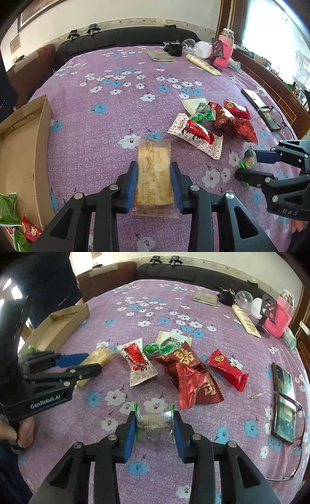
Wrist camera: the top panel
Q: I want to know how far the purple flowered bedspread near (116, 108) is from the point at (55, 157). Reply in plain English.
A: As the crow flies, the purple flowered bedspread near (116, 108) to the point at (55, 157) is 123 mm.
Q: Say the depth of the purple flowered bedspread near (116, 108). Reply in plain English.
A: The camera sees the purple flowered bedspread near (116, 108) at a depth of 184 mm.
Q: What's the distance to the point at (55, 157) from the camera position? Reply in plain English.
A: The image puts the point at (55, 157) at a depth of 122 mm.
